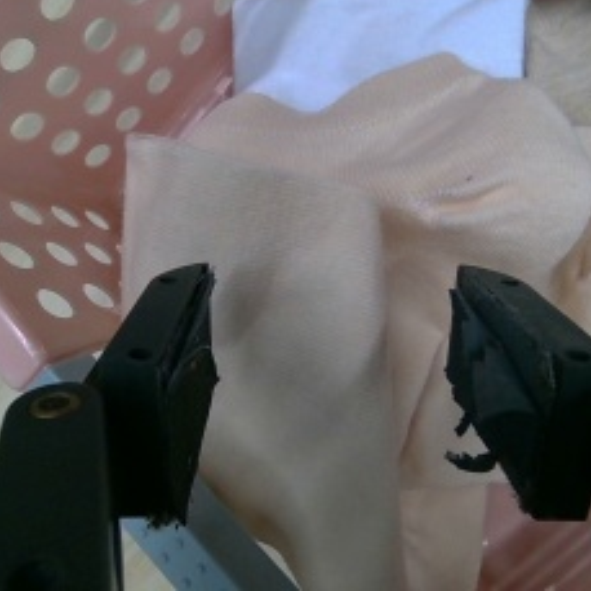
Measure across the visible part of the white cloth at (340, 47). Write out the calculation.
Physical span ~ 7.9 cm
Endpoints: (237, 51), (523, 40)
Apparent span = sqrt((523 - 237)**2 + (51 - 40)**2) = 286 px
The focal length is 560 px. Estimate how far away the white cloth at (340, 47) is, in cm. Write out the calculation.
Depth = focal length * physical span / apparent span = 560 * 7.9 / 286 = 15.5 cm
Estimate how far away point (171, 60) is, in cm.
16.5
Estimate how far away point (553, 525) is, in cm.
16.3
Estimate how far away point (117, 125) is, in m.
0.17
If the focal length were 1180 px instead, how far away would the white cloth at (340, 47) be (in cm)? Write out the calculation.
Depth = focal length * physical span / apparent span = 1180 * 7.9 / 286 = 32.6 cm
